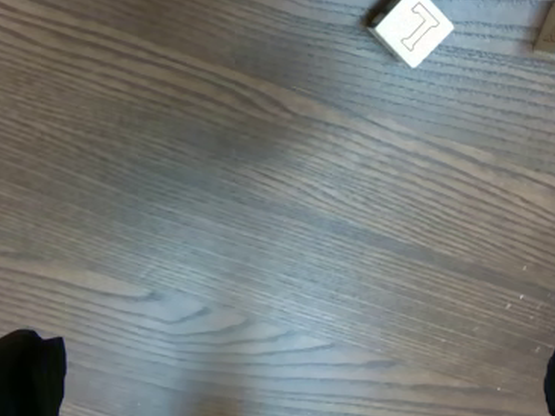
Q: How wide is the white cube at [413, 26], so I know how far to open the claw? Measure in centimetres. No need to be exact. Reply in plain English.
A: 3 cm wide.
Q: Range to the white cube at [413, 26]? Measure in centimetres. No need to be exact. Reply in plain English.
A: About 25 cm from the camera.
